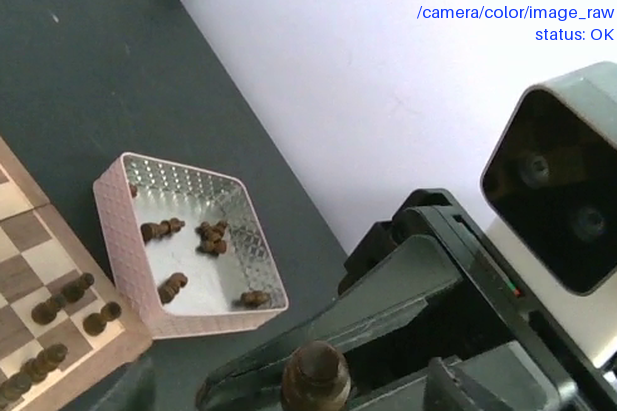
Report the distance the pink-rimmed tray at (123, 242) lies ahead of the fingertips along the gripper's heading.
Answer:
12.3 inches
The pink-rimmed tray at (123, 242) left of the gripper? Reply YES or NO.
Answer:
YES
